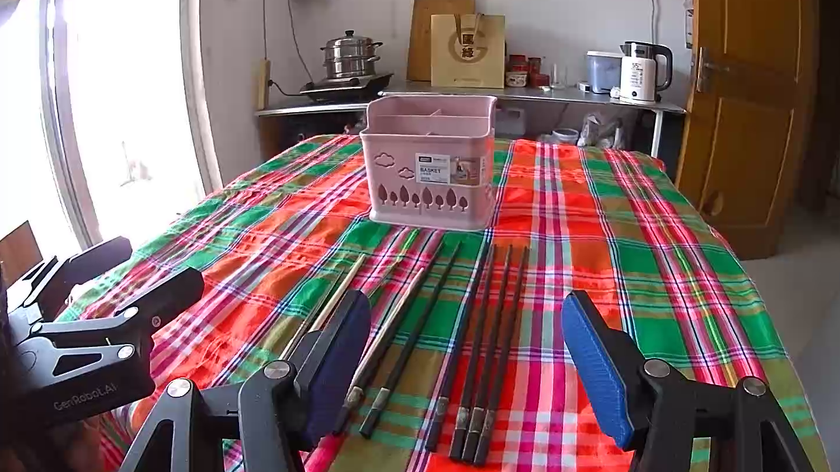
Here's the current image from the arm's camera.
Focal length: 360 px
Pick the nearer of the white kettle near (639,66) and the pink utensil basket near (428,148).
The pink utensil basket
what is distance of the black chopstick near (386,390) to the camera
Around 215 mm
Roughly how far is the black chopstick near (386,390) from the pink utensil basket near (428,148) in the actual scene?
Around 250 mm
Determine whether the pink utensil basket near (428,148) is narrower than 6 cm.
No
